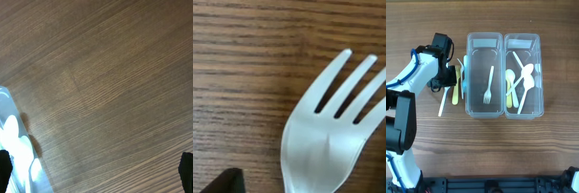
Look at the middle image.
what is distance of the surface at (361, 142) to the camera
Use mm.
112 mm
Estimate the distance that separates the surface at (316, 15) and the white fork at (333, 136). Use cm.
3.9 cm
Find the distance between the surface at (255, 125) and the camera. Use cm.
11.4 cm
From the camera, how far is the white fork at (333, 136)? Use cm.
11.0 cm
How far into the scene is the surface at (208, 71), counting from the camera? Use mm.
106 mm
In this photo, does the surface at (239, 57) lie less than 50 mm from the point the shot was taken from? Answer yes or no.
no
